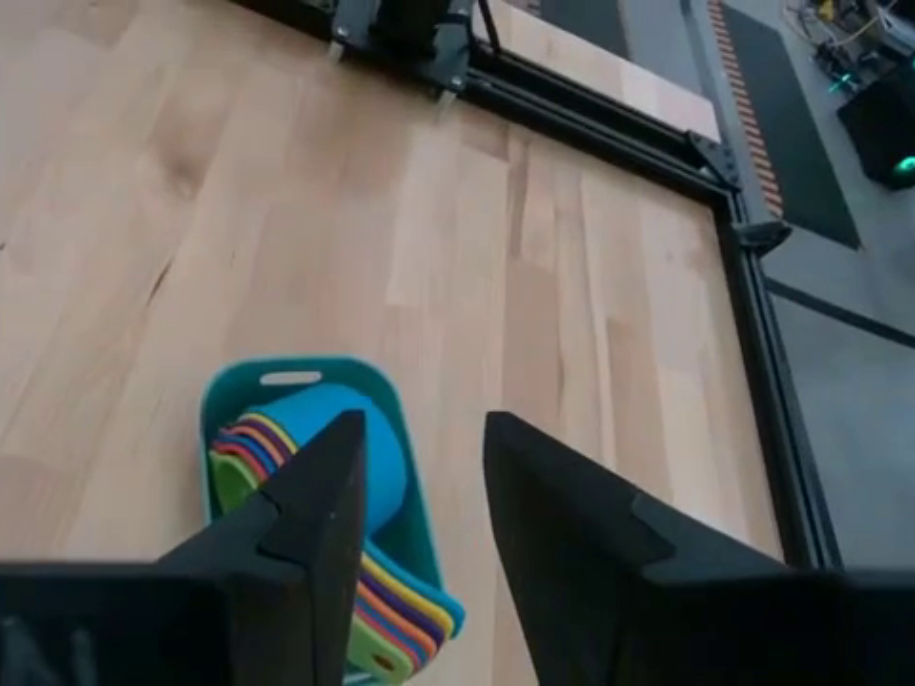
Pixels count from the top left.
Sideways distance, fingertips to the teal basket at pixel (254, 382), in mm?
72mm left

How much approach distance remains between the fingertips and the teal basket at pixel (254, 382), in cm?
19.6cm

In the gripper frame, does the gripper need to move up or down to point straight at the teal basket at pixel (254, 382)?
down

